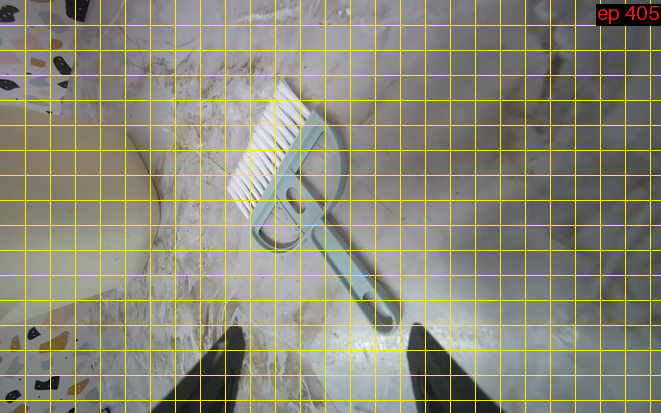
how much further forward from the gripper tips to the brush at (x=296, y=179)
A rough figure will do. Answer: 10 centimetres
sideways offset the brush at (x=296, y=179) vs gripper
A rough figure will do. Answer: Left: 2 centimetres
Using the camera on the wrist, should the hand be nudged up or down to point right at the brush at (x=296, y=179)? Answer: Up
